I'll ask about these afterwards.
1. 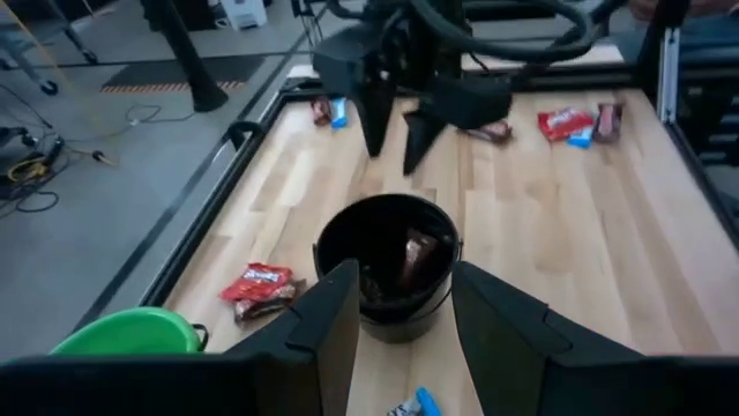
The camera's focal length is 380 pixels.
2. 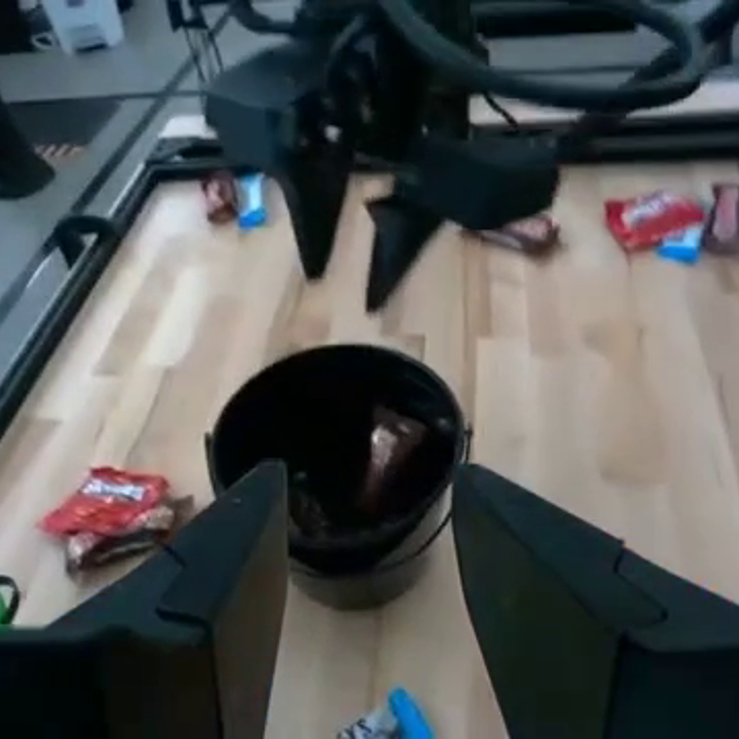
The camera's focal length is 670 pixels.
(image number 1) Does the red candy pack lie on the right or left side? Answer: right
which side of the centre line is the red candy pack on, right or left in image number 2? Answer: right
